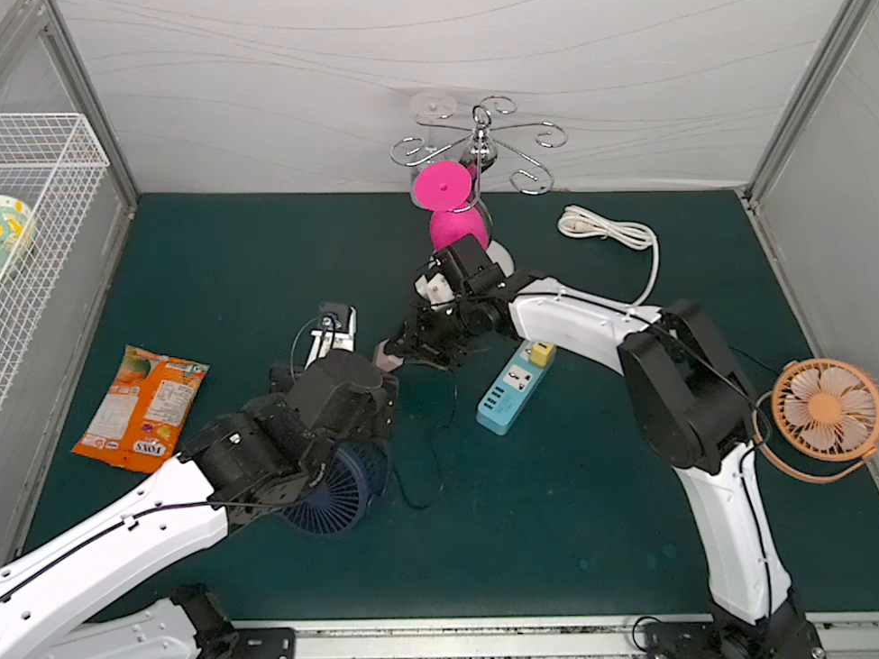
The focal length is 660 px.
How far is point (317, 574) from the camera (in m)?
0.81
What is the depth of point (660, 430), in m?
0.59
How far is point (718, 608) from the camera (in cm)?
67.4
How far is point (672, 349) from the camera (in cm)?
62.7
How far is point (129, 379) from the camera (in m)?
0.96
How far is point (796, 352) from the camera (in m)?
1.03
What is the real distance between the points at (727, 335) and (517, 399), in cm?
39.0
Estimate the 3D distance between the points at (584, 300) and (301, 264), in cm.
57.8
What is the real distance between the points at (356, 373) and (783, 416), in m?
0.66
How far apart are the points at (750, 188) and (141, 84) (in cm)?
111.9
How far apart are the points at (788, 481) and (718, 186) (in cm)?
59.0
